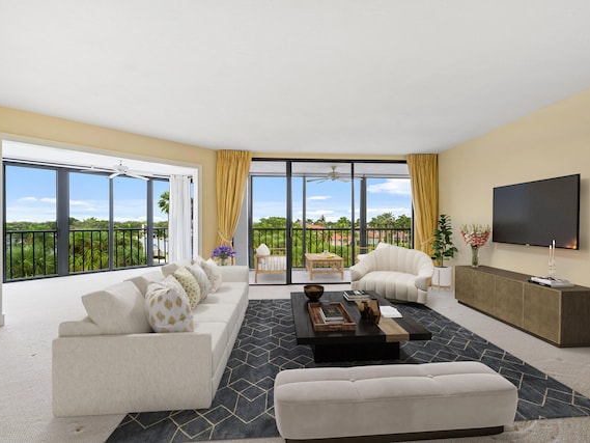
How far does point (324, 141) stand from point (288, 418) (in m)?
4.11

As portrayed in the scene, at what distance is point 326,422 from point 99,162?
5869 mm

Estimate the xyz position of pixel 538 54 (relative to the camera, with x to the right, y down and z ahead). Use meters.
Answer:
(1.89, -1.29, 2.34)

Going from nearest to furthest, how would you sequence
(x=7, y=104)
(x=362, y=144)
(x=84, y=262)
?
1. (x=7, y=104)
2. (x=362, y=144)
3. (x=84, y=262)

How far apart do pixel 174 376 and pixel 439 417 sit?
5.16ft

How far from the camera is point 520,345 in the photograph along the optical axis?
2990 mm

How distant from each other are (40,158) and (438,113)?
663cm

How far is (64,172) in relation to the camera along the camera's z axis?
6345 mm

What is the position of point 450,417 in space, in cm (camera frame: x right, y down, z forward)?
(83, 105, 162)

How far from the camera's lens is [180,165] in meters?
5.17

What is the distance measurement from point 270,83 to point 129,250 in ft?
20.4

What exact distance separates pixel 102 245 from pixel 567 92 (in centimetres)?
842

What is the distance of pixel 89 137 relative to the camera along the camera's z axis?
13.9 feet

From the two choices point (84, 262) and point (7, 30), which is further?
point (84, 262)

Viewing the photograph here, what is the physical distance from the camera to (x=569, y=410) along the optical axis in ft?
6.45

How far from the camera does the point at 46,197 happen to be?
248 inches

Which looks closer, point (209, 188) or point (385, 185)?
point (209, 188)

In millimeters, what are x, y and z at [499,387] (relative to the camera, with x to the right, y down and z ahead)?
(1117, 907, 1656)

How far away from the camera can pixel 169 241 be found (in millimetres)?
6879

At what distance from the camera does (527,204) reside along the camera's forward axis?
3.74 m

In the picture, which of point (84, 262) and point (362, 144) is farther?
point (84, 262)

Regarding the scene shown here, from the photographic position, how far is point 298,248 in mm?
7621

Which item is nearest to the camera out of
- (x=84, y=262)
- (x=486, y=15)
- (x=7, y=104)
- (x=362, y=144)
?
(x=486, y=15)
